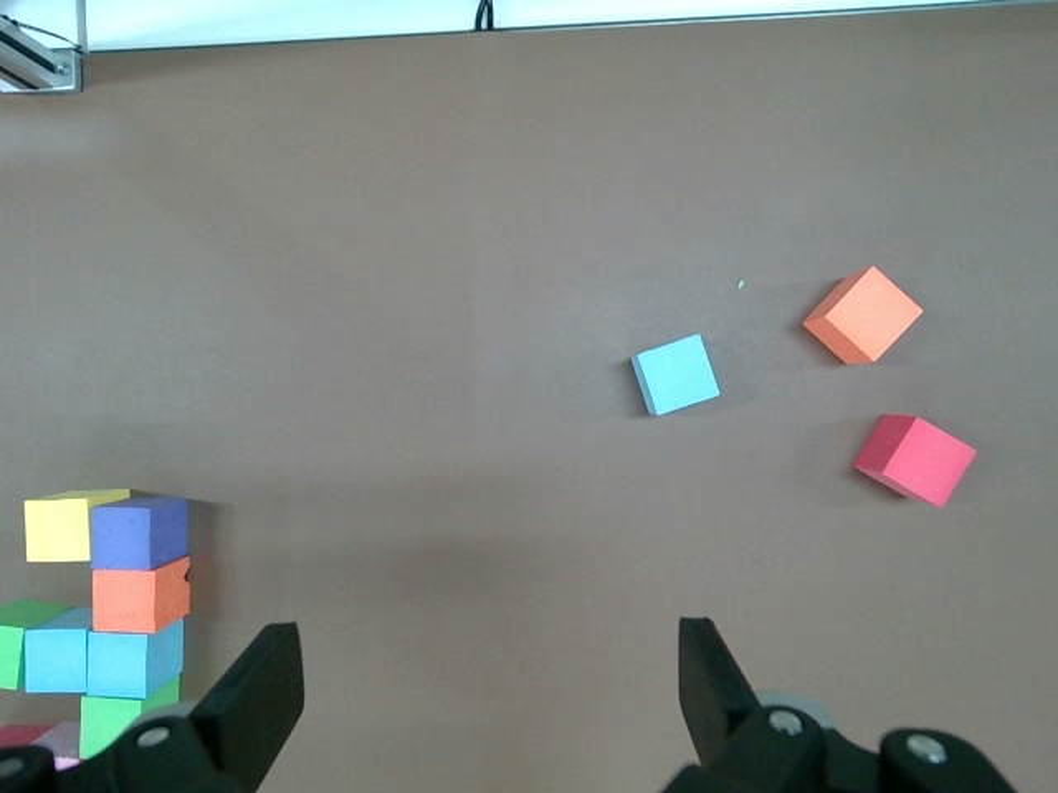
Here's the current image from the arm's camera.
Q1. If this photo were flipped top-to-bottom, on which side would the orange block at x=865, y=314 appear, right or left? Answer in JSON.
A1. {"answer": "right"}

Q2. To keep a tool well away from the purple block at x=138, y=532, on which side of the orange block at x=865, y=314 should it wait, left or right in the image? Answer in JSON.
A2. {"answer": "right"}

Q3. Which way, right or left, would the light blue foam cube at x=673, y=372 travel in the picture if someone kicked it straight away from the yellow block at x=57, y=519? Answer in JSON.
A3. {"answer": "right"}

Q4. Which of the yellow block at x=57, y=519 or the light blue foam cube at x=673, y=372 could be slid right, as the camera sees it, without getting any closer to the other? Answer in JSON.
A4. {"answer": "the light blue foam cube"}

